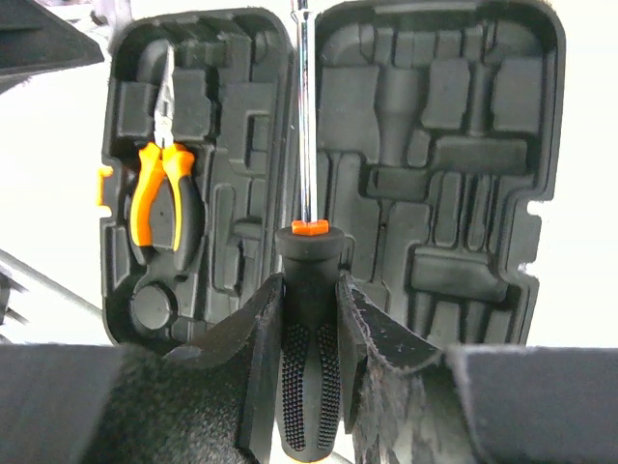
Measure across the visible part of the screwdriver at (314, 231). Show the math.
True size ≈ 2.2 cm
Opposite edges: (278, 231), (340, 231)
Size in the image = 340 − 278 = 62 px
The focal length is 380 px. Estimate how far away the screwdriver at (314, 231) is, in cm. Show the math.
Distance from the camera = focal length × true size / size in the image = 380 × 2.2 / 62 = 13.5 cm
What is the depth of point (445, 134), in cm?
21.7
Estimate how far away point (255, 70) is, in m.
0.263
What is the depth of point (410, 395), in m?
0.047
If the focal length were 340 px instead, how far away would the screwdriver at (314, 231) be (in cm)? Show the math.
Distance from the camera = focal length × true size / size in the image = 340 × 2.2 / 62 = 12.1 cm
